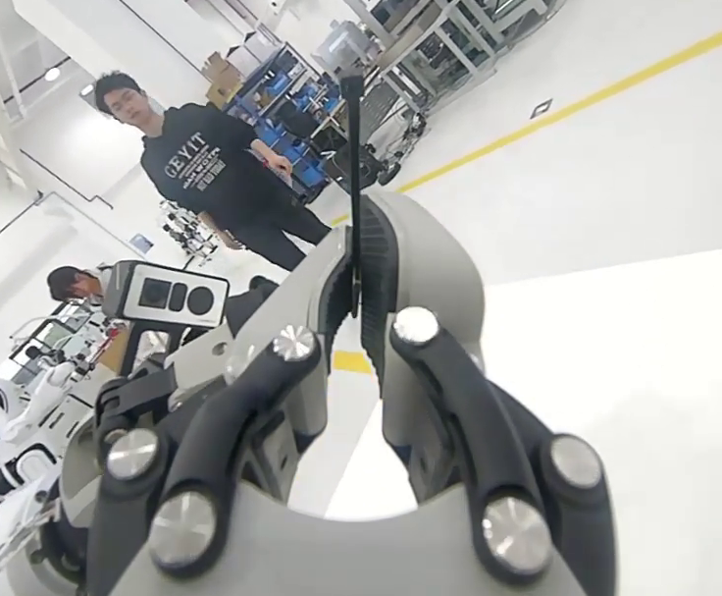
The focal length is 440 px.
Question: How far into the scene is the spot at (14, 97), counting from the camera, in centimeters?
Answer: The camera is 659.8 centimeters from the spot at (14, 97).

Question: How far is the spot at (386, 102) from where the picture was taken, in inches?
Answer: Close to 174.5 inches.

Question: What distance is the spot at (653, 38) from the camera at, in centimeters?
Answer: Roughly 191.2 centimeters.

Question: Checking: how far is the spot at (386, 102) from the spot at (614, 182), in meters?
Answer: Around 3.361 meters, point to point.

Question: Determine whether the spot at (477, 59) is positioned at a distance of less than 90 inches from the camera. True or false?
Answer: False

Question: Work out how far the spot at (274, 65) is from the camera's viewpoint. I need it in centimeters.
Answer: That's 505.1 centimeters.

